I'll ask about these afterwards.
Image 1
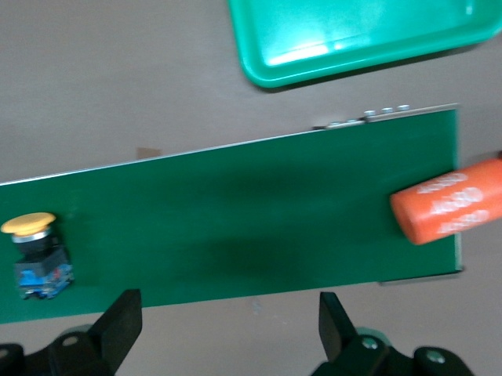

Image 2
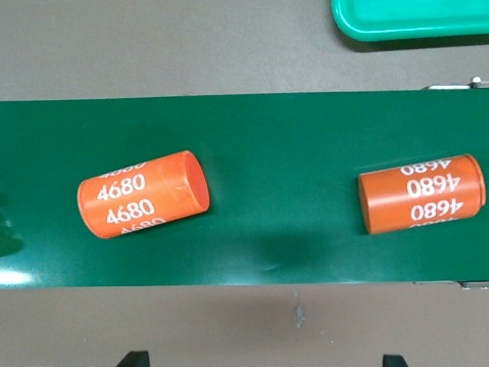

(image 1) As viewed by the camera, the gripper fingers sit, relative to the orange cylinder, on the left.
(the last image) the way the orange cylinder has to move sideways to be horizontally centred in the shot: right.
